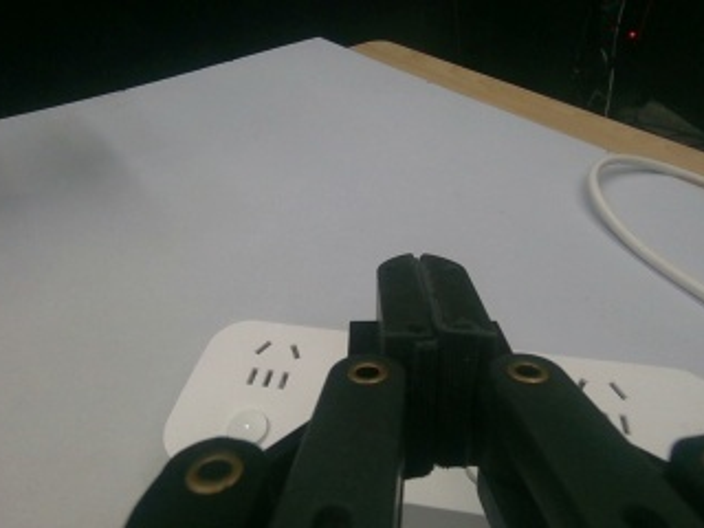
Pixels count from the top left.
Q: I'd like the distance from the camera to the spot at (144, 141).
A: About 0.407 m from the camera.
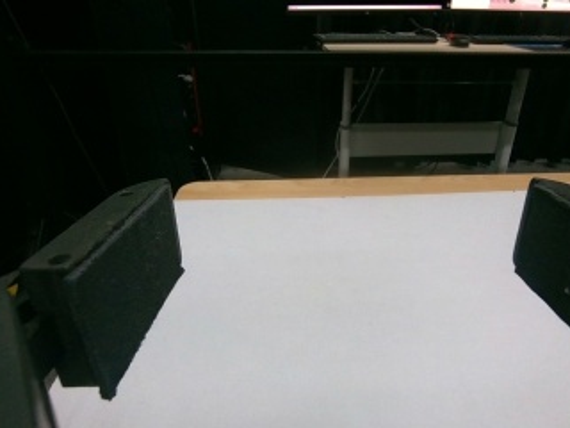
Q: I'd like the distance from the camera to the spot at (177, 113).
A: About 1.443 m from the camera.
